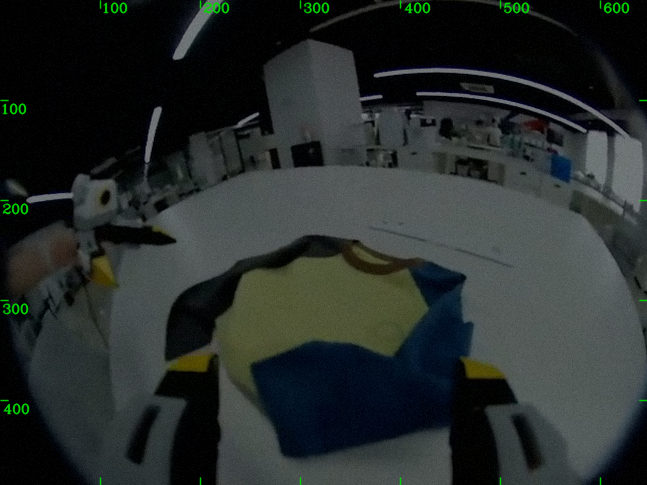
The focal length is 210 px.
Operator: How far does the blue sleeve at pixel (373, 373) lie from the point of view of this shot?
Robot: About 0.142 m
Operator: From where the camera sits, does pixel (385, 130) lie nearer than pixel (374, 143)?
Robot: Yes
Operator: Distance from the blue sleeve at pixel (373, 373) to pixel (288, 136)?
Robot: About 3.246 m
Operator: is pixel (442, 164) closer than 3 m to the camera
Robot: Yes
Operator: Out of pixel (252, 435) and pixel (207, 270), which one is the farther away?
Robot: Pixel (207, 270)
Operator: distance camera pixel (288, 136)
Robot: About 2.698 m
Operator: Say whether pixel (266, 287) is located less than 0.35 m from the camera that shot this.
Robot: Yes
